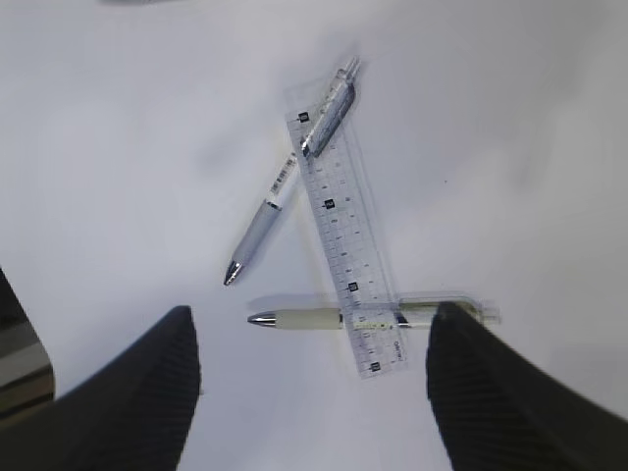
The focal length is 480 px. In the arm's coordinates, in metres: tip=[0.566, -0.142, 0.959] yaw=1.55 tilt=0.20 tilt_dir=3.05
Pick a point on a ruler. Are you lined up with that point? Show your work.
Ruler: pixel (330, 174)
Where the gripper would land: (301, 198)
Error right in the picture ~ 0.017 m
Error up in the picture ~ 0.015 m
Picture right, in the arm's axes = (cos(yaw), sin(yaw)) = (cos(1.55), sin(1.55)) = (0.021, 1.000)
Picture up, in the arm's axes = (-sin(yaw), cos(yaw)) = (-1.000, 0.021)
Move = error right * picture right + error up * picture up = 0.017 * (0.021, 1.000) + 0.015 * (-1.000, 0.021) = (-0.015, 0.017) m
Goal = tip + move = (0.566, -0.142) + (-0.015, 0.017) = (0.551, -0.125) m
Length of the move = sqrt((-0.015)**2 + 0.017**2) = 0.023 m
Lined up (within 0.02 m)? 0.023 >= 0.02, so no
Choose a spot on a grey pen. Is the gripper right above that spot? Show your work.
Grey pen: pixel (337, 102)
Where the gripper would land: (301, 198)
Error right in the picture ~ 0.020 m
Error up in the picture ~ 0.054 m
Picture right, in the arm's axes = (cos(yaw), sin(yaw)) = (cos(1.55), sin(1.55)) = (0.021, 1.000)
Picture up, in the arm's axes = (-sin(yaw), cos(yaw)) = (-1.000, 0.021)
Move = error right * picture right + error up * picture up = 0.020 * (0.021, 1.000) + 0.054 * (-1.000, 0.021) = (-0.054, 0.021) m
Goal = tip + move = (0.566, -0.142) + (-0.054, 0.021) = (0.512, -0.121) m
Length of the move = sqrt((-0.054)**2 + 0.021**2) = 0.058 m
Lined up (within 0.02 m)? 0.058 >= 0.02, so no
